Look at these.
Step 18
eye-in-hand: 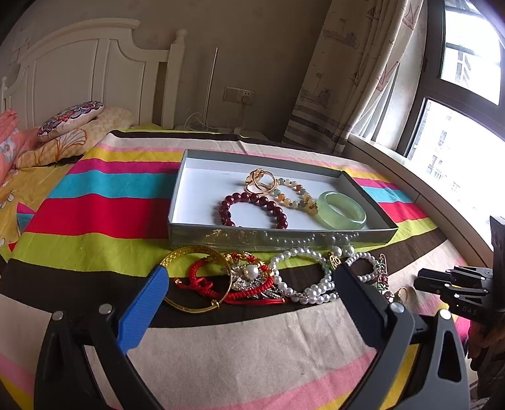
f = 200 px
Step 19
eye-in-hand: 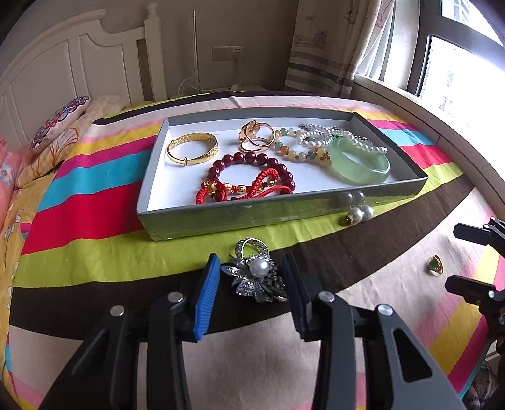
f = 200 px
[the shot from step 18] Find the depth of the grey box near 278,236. Around 178 mm.
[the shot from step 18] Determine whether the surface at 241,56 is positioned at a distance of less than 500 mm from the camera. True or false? false
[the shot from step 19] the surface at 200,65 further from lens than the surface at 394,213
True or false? true
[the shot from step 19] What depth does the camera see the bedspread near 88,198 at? It's roughly 166 mm from the lens.
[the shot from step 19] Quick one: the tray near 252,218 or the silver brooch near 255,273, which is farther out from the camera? The farther one is the tray.
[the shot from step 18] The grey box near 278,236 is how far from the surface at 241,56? approx 1088 mm
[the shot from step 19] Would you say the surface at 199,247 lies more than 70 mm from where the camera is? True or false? true
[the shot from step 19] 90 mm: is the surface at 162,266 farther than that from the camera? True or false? true
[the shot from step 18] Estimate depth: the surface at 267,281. 149 mm.
